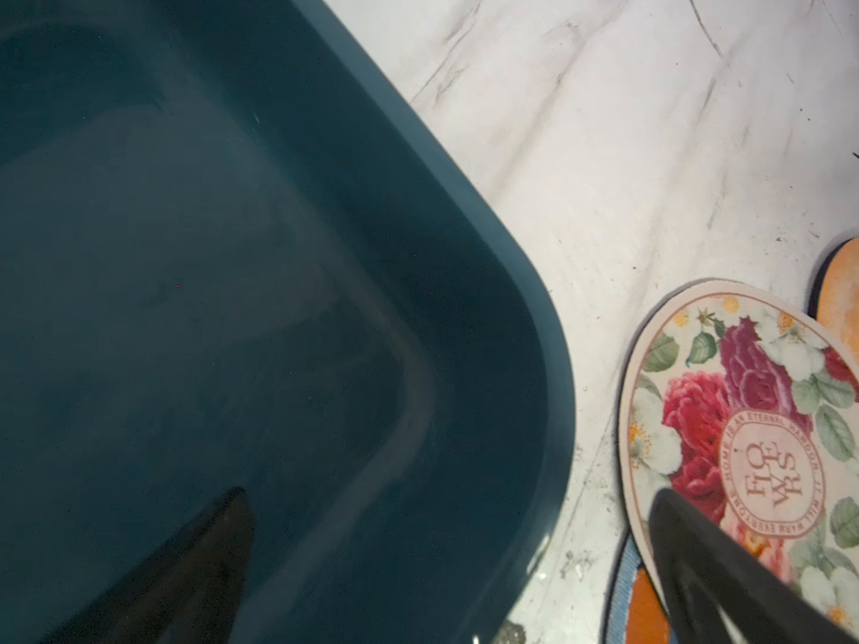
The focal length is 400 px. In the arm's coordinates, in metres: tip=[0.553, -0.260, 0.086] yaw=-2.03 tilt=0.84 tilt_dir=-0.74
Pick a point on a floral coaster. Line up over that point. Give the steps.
Floral coaster: at (753, 427)
Where the gripper would land: (419, 487)
Error right in the image ≈ 0.174 m
Error up in the image ≈ 0.018 m
Image right, in the arm's axes = (cos(yaw), sin(yaw)) = (cos(-2.03), sin(-2.03)) = (-0.443, -0.896)
Image up, in the arm's axes = (-sin(yaw), cos(yaw)) = (0.896, -0.443)
Move = error right * image right + error up * image up = 0.174 * (-0.443, -0.896) + 0.018 * (0.896, -0.443) = (-0.061, -0.164) m
Target = tip + move = (0.553, -0.260) + (-0.061, -0.164) = (0.492, -0.424) m
Distance to move = sqrt((-0.061)^2 + (-0.164)^2) = 0.175 m
Lined up before the move (within 0.02 m)? 0.175 >= 0.02, so no
